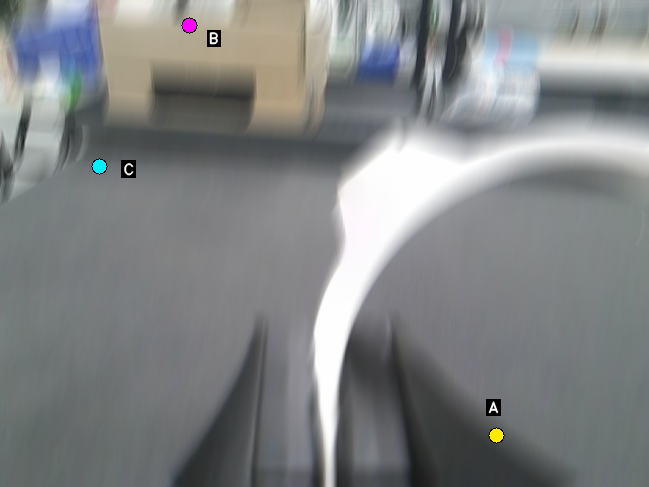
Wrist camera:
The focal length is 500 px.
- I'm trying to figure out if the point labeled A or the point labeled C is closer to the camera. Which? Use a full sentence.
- Between the point labeled A and the point labeled C, the one closer to the camera is the point labeled A.
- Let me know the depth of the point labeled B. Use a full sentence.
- The distance from the camera to the point labeled B is 1082 mm.
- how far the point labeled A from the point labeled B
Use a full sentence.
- The actual distance between the point labeled A and the point labeled B is close to 1149 mm.
